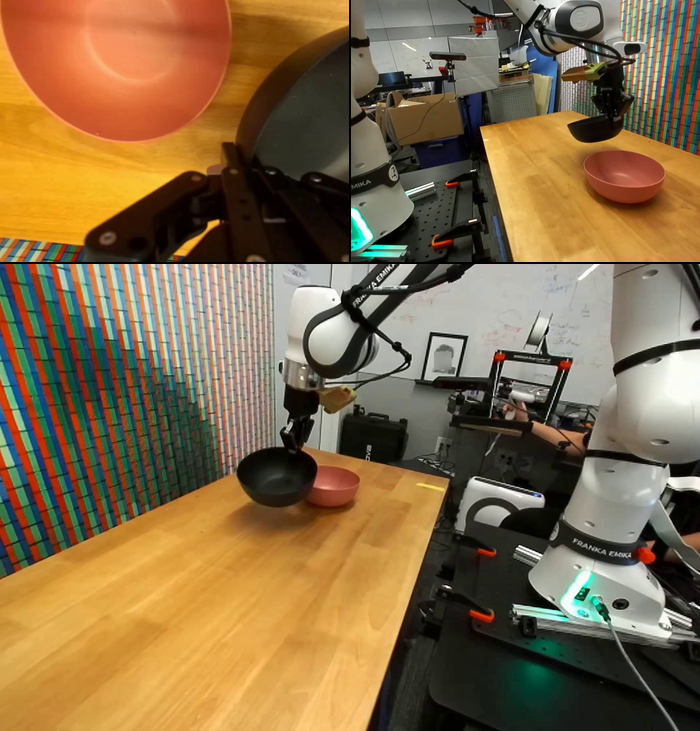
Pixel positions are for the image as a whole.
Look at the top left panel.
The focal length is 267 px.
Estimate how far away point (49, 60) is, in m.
0.245
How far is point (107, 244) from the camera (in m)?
0.082
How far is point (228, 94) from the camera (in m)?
0.279
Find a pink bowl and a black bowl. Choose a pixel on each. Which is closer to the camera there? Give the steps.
Pink bowl: at (135, 73), depth ~ 27.5 cm
Black bowl: at (327, 108), depth ~ 18.9 cm
Comparison: 18.9 < 27.5
Answer: black bowl
